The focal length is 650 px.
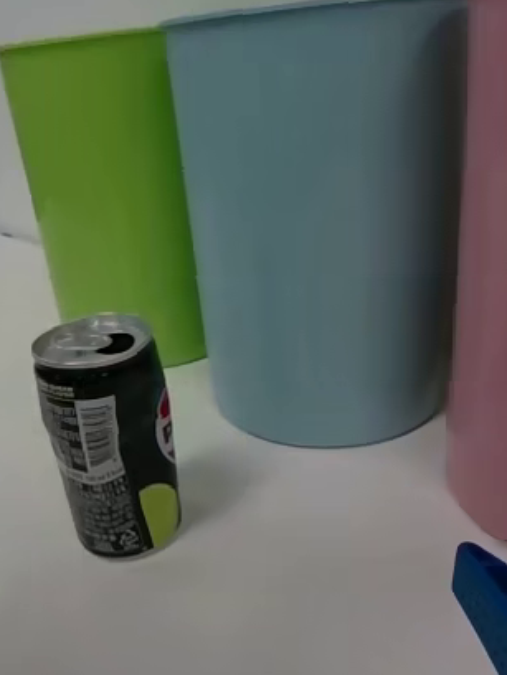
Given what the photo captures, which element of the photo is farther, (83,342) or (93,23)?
(93,23)

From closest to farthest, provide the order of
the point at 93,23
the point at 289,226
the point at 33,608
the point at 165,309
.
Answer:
1. the point at 33,608
2. the point at 289,226
3. the point at 165,309
4. the point at 93,23

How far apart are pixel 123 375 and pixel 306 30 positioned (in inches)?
6.33

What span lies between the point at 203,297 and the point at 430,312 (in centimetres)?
12.7

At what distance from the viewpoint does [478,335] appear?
27.7 centimetres

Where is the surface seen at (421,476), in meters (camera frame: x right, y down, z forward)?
(0.088, 0.073, 0.340)

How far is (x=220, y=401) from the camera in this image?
409mm

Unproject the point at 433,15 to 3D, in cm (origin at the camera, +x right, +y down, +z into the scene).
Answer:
(7.4, -13.4, 28.4)

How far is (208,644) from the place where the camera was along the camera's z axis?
248 mm

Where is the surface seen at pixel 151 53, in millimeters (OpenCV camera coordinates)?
(-61, -167, 392)

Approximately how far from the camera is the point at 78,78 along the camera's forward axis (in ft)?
1.282

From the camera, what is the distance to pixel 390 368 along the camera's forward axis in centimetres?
35.2

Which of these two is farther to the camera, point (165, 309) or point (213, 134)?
point (165, 309)

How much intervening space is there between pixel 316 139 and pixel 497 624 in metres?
0.226

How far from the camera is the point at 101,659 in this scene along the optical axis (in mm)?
243

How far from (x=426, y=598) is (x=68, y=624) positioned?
0.150 metres

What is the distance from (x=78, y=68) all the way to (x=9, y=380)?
0.227 m

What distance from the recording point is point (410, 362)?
1.174ft

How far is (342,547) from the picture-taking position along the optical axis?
295 mm

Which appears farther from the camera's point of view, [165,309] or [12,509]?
[165,309]

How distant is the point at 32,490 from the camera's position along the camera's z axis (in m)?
0.348

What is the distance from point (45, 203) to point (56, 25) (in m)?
0.296

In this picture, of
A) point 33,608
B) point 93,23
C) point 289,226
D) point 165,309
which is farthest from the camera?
point 93,23
